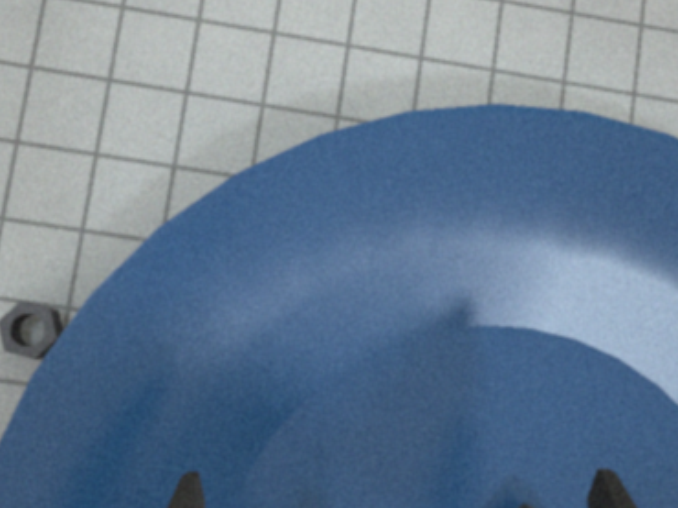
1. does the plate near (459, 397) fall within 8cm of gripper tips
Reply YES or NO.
YES
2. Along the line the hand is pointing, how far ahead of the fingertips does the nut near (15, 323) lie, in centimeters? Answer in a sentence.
Looking down the gripper's axis, the fingertips are behind the nut near (15, 323) by 5.4cm.
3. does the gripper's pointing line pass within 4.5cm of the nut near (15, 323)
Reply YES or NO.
NO
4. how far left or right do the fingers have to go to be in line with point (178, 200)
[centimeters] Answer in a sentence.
I need to move sideways to line up with point (178, 200), and the move is 5.3cm left.
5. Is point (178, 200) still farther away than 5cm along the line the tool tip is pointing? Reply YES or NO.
YES
